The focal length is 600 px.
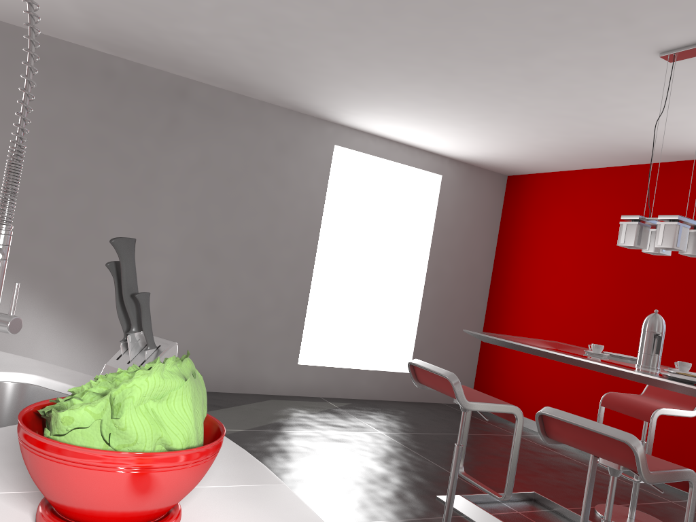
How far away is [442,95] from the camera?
4369 millimetres

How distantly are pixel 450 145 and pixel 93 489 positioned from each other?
5.54 m

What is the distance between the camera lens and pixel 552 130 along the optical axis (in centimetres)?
478

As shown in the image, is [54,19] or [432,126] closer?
[54,19]

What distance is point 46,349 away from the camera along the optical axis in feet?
15.2

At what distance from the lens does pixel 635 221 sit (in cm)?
301

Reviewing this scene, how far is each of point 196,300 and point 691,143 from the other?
4.11 m

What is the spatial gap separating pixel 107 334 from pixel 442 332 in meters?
3.38

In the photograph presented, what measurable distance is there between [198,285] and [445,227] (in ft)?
8.84

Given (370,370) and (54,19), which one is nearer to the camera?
(54,19)

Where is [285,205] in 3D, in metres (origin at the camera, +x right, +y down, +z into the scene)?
(-0.57, -0.51, 5.50)

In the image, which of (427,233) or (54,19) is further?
(427,233)

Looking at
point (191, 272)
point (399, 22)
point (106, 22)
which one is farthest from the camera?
point (191, 272)

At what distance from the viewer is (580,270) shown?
18.8 feet

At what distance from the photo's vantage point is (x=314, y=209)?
5646 mm

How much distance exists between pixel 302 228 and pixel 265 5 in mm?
2532

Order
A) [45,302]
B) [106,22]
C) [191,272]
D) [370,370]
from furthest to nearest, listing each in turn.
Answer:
[370,370] > [191,272] > [45,302] > [106,22]

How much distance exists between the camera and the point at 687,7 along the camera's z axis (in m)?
2.63

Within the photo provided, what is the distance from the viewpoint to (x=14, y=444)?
2.91 ft

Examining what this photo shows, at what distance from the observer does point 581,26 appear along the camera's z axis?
296 centimetres

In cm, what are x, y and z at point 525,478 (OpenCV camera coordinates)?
(124, 153, 422)

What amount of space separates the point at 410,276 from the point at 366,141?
159cm

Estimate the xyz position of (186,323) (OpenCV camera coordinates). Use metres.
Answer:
(-1.37, 0.53, 5.13)
